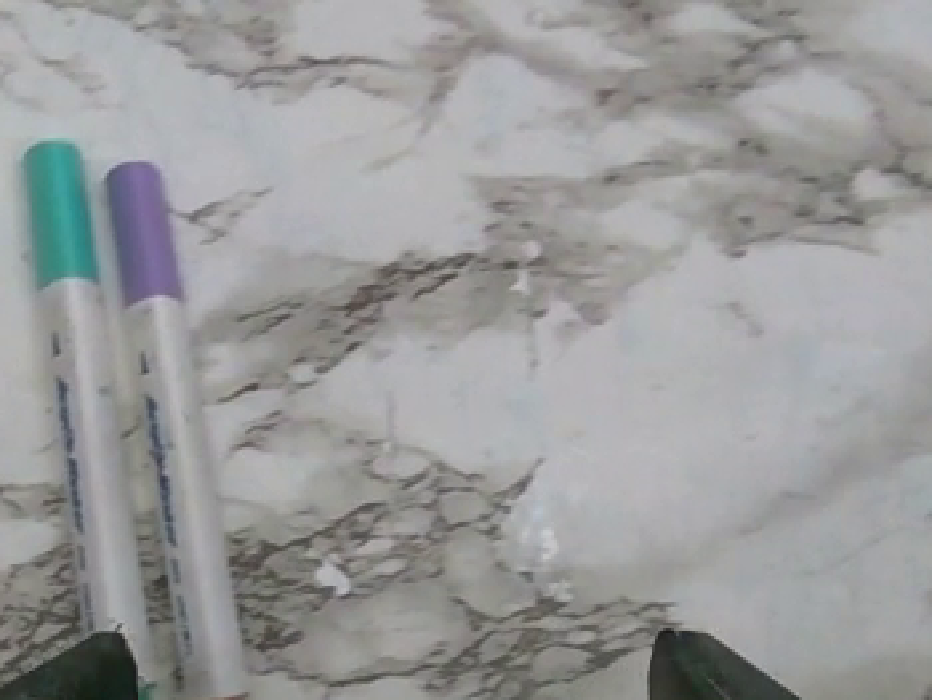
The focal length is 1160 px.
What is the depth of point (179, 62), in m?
0.262
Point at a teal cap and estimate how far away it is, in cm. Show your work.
Location: (59, 211)
Edges: (50, 143), (67, 278)
Span in the image = √((67 - 50)² + (278 - 143)²) = 136 px
Physical span ≈ 2.9 cm
Depth = focal length × physical span / span in the image = 1160 × 2.9 / 136 = 24.7 cm
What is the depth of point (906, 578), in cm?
30.8
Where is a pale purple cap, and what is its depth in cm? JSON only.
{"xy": [145, 230], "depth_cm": 24.9}
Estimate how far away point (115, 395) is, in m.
0.247
